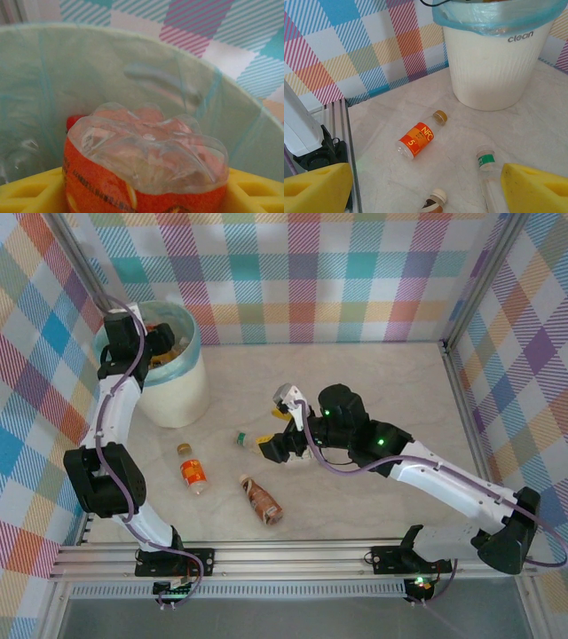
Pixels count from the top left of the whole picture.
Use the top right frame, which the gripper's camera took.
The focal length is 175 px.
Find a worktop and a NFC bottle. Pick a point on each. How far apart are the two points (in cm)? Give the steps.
Worktop: pixel (532, 133), depth ≈ 44.1 cm
NFC bottle: pixel (417, 140), depth ≈ 41.9 cm
Difference across the image ≈ 29.3 cm
Depth difference = 44.1 - 41.9 = 2.2 cm
Straight-line distance = sqrt(difference across the image^2 + depth difference^2) = sqrt(29.3^2 + 2.2^2) = 29.4 cm
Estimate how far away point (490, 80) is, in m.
0.42
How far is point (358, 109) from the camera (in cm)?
61.6
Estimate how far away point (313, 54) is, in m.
0.54
